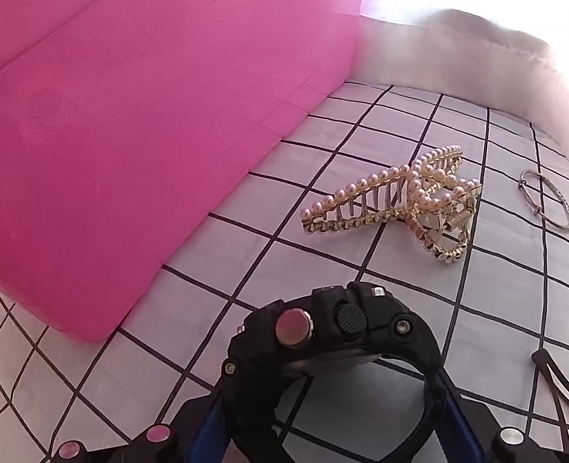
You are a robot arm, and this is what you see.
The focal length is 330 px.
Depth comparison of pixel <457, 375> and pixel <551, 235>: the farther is pixel <551, 235>.
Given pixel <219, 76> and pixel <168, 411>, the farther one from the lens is pixel <219, 76>.
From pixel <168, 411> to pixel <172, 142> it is 11 centimeters.
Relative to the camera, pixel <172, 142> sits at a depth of 13 centimeters.
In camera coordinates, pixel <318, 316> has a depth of 8 centimeters.
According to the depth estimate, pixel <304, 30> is 18 centimeters from the camera.
